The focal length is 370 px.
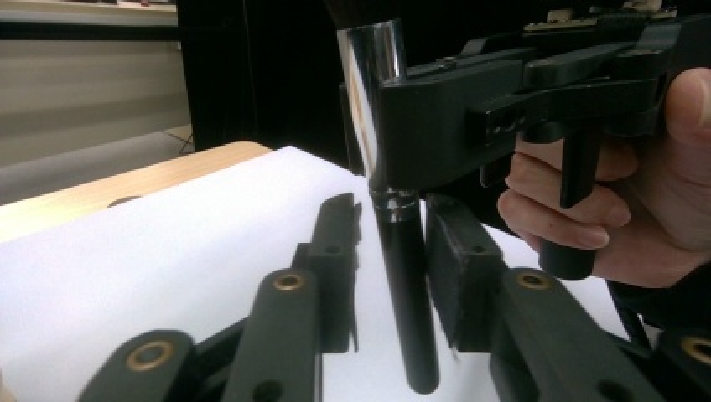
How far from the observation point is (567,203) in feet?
0.39

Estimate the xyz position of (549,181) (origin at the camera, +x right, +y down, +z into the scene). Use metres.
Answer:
(0.078, -0.008, 0.147)

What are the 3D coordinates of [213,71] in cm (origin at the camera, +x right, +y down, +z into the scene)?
(-50.0, -45.7, 127.3)

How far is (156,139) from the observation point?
1798 millimetres

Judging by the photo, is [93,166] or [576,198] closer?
[576,198]

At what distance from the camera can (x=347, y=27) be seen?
77 mm

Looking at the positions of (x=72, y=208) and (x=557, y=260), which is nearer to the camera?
(x=557, y=260)

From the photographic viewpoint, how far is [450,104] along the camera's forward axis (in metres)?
0.07

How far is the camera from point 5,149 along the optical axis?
1173mm

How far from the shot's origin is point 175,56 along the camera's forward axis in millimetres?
1550

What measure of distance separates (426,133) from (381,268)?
0.961 feet

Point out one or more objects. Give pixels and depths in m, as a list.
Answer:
- brush [406, 283]: 0.090 m

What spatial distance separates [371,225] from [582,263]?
272mm

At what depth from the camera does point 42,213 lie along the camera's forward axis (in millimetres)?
382

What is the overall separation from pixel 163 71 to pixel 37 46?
17.20 inches

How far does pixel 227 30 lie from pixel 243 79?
0.575ft

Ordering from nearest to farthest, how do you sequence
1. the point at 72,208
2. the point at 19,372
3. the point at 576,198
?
1. the point at 576,198
2. the point at 19,372
3. the point at 72,208

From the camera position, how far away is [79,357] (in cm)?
23.3
